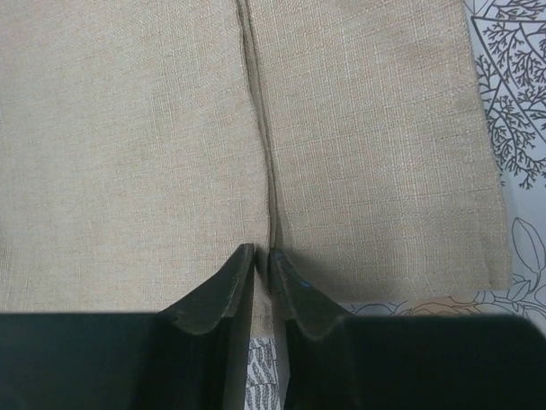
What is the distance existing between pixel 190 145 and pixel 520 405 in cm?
15.0

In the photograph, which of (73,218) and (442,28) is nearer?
(442,28)

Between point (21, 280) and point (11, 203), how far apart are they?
0.048 meters

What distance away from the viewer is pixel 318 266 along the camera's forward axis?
0.478 ft

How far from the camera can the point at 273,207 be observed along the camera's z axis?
0.490 feet

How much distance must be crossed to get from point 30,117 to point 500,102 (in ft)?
0.752

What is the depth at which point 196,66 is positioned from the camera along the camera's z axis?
0.508ft

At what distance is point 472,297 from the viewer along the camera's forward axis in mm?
132

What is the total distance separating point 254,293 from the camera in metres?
0.092

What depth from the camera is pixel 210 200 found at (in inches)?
6.26

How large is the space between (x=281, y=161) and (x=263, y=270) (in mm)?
48

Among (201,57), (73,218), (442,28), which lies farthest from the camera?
(73,218)

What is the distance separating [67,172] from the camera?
0.620 ft

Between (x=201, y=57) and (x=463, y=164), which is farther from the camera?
(x=201, y=57)

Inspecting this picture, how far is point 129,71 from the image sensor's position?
16.8 centimetres

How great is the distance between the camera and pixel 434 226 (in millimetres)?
131

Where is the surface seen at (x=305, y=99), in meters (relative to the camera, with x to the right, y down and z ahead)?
(0.013, -0.042, 0.140)

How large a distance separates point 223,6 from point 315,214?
0.310 ft

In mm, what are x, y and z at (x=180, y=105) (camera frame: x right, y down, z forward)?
(-42, -45, 160)

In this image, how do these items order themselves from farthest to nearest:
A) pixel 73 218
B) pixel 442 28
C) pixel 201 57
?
pixel 73 218, pixel 201 57, pixel 442 28

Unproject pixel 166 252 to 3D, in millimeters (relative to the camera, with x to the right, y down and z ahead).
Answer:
(-52, 23, 170)

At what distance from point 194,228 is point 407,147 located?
0.097m
